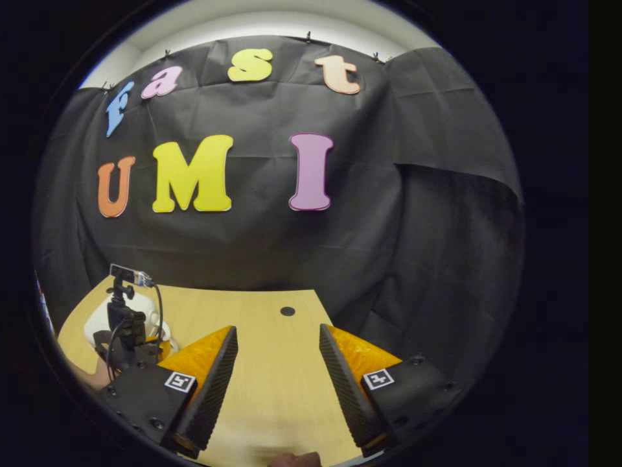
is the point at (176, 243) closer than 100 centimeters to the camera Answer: yep
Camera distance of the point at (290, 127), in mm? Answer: about 753 millimeters
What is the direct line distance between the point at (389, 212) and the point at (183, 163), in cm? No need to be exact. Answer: about 90 centimeters
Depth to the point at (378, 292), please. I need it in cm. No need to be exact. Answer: about 103 centimeters
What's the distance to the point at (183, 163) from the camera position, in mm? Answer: about 689 millimeters
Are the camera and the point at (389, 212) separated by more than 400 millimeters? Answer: yep
